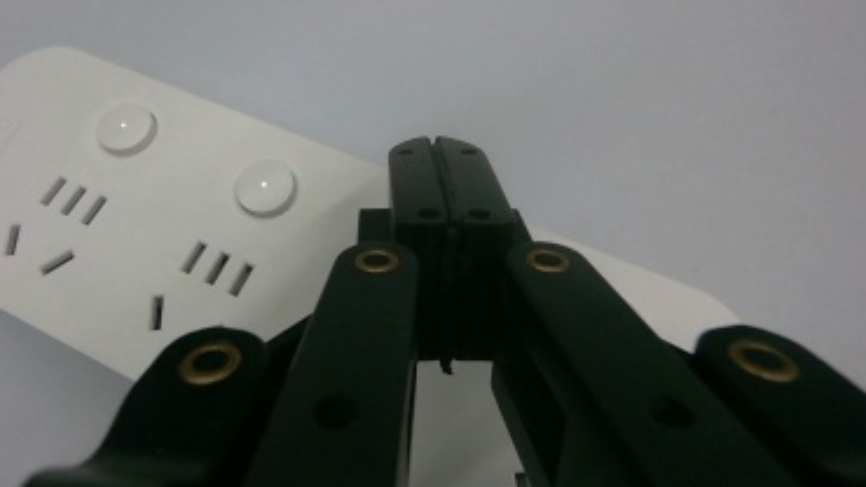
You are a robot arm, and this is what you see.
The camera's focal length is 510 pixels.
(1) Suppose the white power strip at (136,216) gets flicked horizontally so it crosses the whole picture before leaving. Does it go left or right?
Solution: right
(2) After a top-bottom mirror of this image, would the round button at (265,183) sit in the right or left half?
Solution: left
